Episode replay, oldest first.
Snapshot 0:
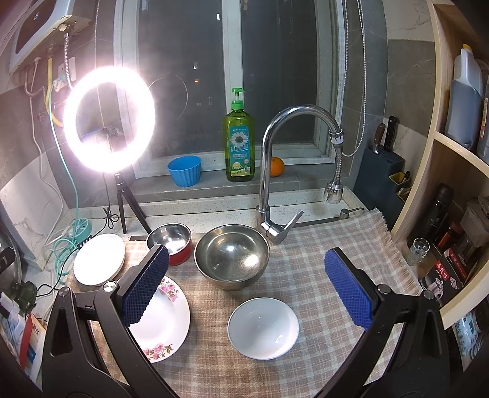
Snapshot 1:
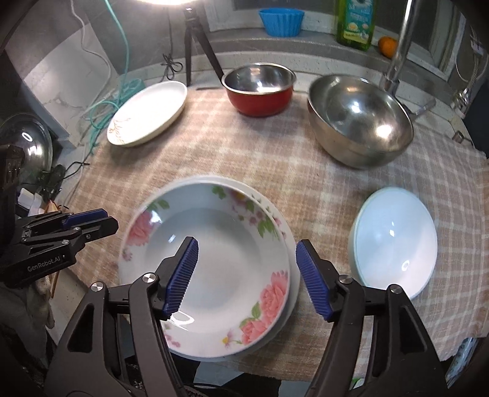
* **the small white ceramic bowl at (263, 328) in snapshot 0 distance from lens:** 26 cm
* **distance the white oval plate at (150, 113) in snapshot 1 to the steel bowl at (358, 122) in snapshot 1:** 37 cm
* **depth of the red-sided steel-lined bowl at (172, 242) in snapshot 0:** 43 cm
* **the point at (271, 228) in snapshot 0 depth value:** 44 cm
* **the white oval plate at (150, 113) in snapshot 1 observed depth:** 33 cm
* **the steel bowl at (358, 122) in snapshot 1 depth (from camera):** 21 cm
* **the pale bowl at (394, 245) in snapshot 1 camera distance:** 15 cm
